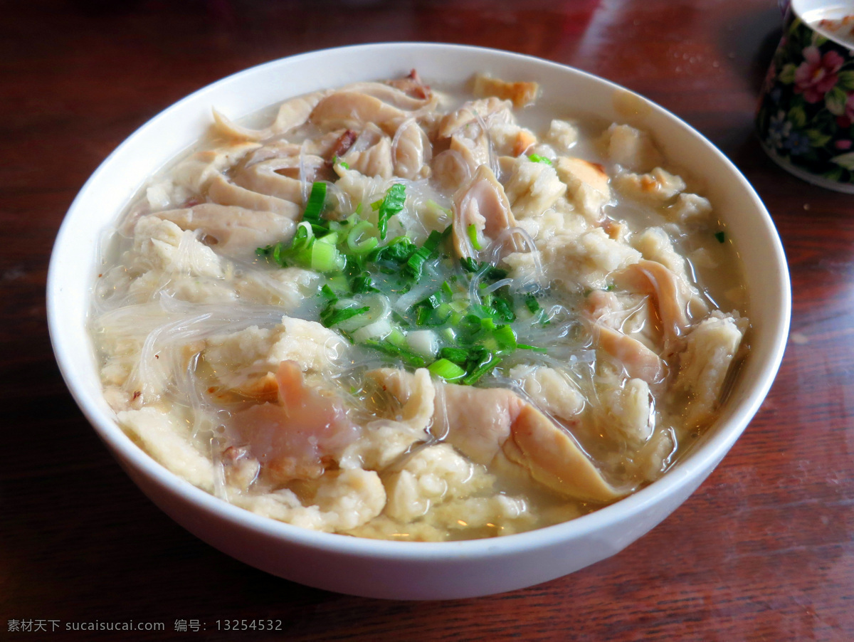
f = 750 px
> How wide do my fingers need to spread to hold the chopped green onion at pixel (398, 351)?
0.008 m
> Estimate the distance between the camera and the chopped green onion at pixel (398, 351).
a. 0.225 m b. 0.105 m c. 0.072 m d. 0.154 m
a.
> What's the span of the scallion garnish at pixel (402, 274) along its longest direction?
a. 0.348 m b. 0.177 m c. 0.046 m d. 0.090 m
d.
